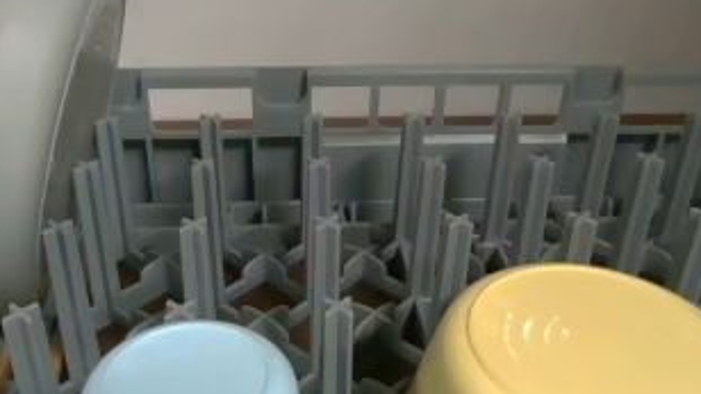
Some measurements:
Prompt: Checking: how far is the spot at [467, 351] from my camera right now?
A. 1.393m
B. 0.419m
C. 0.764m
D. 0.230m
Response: D

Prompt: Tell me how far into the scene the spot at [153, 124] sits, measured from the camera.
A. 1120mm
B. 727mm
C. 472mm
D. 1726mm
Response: C

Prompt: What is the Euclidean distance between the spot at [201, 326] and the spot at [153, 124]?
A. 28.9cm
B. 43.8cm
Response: A

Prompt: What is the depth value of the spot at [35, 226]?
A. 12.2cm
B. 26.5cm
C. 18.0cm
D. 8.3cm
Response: B

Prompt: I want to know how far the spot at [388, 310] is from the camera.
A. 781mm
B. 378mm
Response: B

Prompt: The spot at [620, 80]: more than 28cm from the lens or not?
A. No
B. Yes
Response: B

